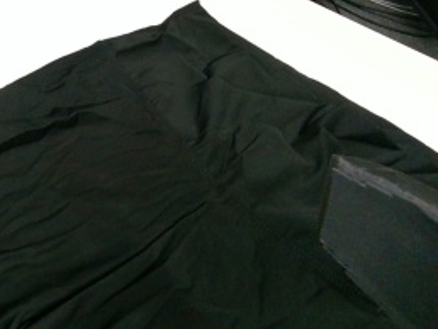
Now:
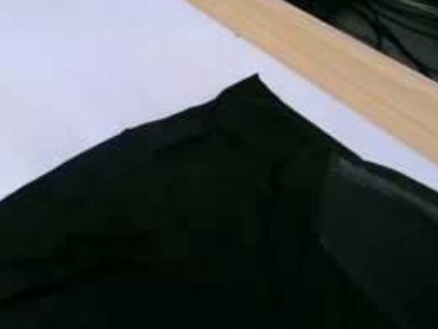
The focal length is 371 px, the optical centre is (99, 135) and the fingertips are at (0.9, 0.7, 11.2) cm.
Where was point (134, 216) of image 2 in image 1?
[102, 91]
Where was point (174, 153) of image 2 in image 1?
[133, 52]
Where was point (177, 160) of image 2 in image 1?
[135, 56]
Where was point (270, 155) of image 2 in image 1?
[207, 55]
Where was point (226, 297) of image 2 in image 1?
[167, 135]
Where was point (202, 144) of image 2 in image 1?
[155, 47]
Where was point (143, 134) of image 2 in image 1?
[110, 42]
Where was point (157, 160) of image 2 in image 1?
[119, 58]
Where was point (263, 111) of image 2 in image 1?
[201, 25]
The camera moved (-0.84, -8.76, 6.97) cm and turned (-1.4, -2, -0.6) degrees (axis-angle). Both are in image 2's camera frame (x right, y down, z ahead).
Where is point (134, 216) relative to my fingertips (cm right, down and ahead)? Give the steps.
Same point in image 1: (102, 91)
Lens distortion: small
Without the rotation = (102, 91) rotated by (1.4, 2, 0.6) degrees = (116, 82)
Parallax in y = 82 - 216 = -134 px
Pixels from centre = 82 - 135 = -53 px
Depth = (focal length * move down - pixels from centre * move ahead) / parallax = (371 * (-8.76) - (-53) * 6.97) / (-134) = (-3249.96 - (-369.41)) / (-134) = -2880.55 / (-134) = 21.5 cm
Right of the camera = (x - centre x) * depth / focal length = (134 - 99) * 21.5 / 371 = 2.0 cm
Down from the camera = (y - centre y) * depth / focal length = (216 - 135) * 21.5 / 371 = 4.7 cm
From the fingertips = (right, down, depth) - fingertips = (2.0, 4.7, 21.5) - (0.9, 0.7, 11.2) = (1.1, 4.0, 10.3) cm
Would closing now pinch that exact spot? no
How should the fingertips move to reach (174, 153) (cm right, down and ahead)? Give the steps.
Same point in image 1: (133, 52)
Lens distortion: small
Without the rotation = (133, 52) rotated by (1.4, 2, 0.6) degrees = (147, 43)
Parallax in y = 43 - 153 = -110 px
Pixels from centre = 43 - 135 = -92 px
Depth = (focal length * move down - pixels from centre * move ahead) / parallax = (371 * (-8.76) - (-92) * 6.97) / (-110) = (-3249.96 - (-641.24)) / (-110) = -2608.72 / (-110) = 23.7 cm
Right of the camera = (x - centre x) * depth / focal length = (174 - 99) * 23.7 / 371 = 4.8 cm
Down from the camera = (y - centre y) * depth / focal length = (153 - 135) * 23.7 / 371 = 1.1 cm
From the fingertips = (right, down, depth) - fingertips = (4.8, 1.1, 23.7) - (0.9, 0.7, 11.2) = (3.9, 0.4, 12.5) cm
Would closing now pinch that exact spot? no
